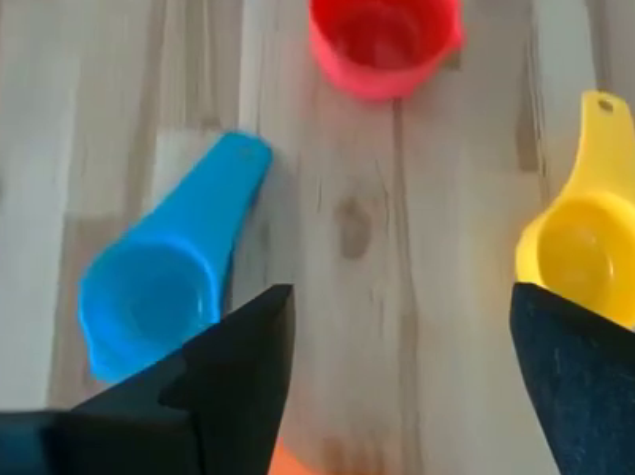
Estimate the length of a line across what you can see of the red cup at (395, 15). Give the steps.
True size ~ 7.9 cm
Opposite edges: (311, 15), (460, 15)
Size in the image = 460 - 311 = 149 px
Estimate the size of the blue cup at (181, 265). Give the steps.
True size ~ 10.5 cm
Opposite edges: (88, 355), (254, 196)
Size in the image = sqrt((254 - 88)**2 + (355 - 196)**2) = 230 px
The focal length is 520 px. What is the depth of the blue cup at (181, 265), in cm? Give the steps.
Distance = focal length * true size / size in the image = 520 * 10.5 / 230 = 23.7 cm
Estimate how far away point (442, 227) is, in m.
0.292
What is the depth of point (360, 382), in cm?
26.9
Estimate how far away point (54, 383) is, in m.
0.251
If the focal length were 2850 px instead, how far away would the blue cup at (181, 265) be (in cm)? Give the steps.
Distance = focal length * true size / size in the image = 2850 * 10.5 / 230 = 130.1 cm
